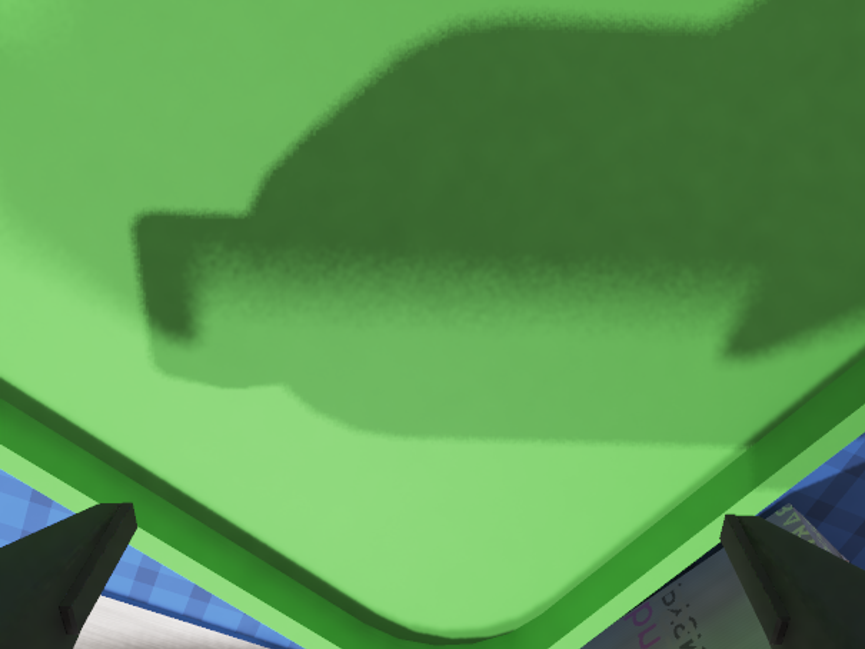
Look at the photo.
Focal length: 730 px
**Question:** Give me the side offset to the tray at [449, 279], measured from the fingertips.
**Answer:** My estimate is 3 mm to the right.

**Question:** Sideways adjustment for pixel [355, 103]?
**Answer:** My estimate is 11 mm to the left.

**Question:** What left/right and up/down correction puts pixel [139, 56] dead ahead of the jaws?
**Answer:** Move 43 mm to the left and 64 mm up.

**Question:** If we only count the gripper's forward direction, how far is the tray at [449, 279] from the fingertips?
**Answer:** Roughly 28 mm ahead of the tips.

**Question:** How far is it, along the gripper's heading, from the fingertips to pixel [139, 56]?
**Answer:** It's 29 mm.

